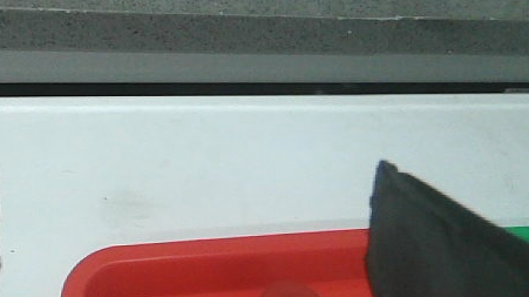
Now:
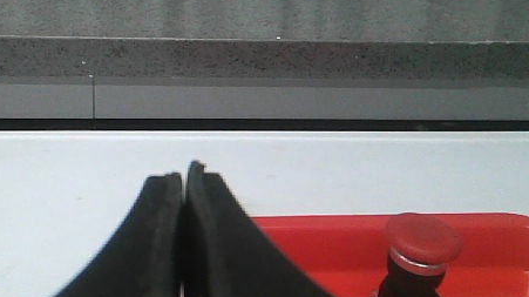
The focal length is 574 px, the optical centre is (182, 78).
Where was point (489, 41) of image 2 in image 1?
[398, 17]
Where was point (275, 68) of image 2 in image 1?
[176, 41]
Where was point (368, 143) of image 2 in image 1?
[268, 114]
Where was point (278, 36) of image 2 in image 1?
[182, 8]
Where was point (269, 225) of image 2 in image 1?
[151, 257]
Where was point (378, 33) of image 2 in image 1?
[288, 1]
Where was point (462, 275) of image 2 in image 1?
[334, 290]
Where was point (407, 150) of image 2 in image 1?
[304, 124]
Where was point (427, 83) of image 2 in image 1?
[332, 52]
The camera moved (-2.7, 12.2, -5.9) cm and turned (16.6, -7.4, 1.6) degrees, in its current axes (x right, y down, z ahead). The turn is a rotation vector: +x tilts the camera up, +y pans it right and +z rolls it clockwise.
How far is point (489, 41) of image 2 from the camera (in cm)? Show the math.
Same point in image 1: (398, 17)
Lens distortion: small
With the camera's turn undone = (398, 17) rotated by (-16.6, 7.4, -1.6) degrees = (491, 179)
Shift in y = 179 - 41 = 138 px
Pixels from centre = 179 - 78 = 101 px
Depth = (focal length * move down - pixels from centre * move ahead) / shift = (574 * 12.2 - 101 * (-5.9)) / 138 = (7002.8 - (-595.9)) / 138 = 7598.7 / 138 = 55.1 cm
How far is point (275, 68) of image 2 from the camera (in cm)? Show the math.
Same point in image 1: (176, 41)
Lens distortion: small
With the camera's turn undone = (176, 41) rotated by (-16.6, 7.4, -1.6) degrees = (253, 209)
Shift in y = 209 - 68 = 141 px
Pixels from centre = 209 - 78 = 131 px
Depth = (focal length * move down - pixels from centre * move ahead) / shift = (574 * 12.2 - 131 * (-5.9)) / 141 = (7002.8 - (-772.9)) / 141 = 7775.7 / 141 = 55.1 cm
